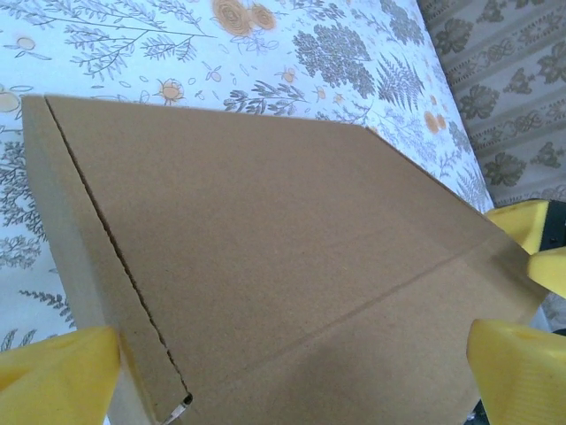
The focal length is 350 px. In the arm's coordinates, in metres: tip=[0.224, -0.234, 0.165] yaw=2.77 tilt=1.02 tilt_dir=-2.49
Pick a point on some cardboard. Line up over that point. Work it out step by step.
Cardboard: at (284, 274)
Where the gripper would land: (256, 340)
Error right in the picture ≈ 0.020 m
Error up in the picture ≈ 0.025 m
Picture right, in the arm's axes = (cos(yaw), sin(yaw)) = (cos(2.77), sin(2.77)) = (-0.932, 0.363)
Picture up, in the arm's axes = (-sin(yaw), cos(yaw)) = (-0.363, -0.932)
Move = error right × picture right + error up × picture up = 0.020 × (-0.932, 0.363) + 0.025 × (-0.363, -0.932) = (-0.028, -0.016) m
New position = tip + move = (0.224, -0.234) + (-0.028, -0.016) = (0.196, -0.250) m
Distance to move = √((-0.028)² + (-0.016)²) = 0.032 m
Lined up before moving (within 0.02 m)? 0.032 ≥ 0.02, so no
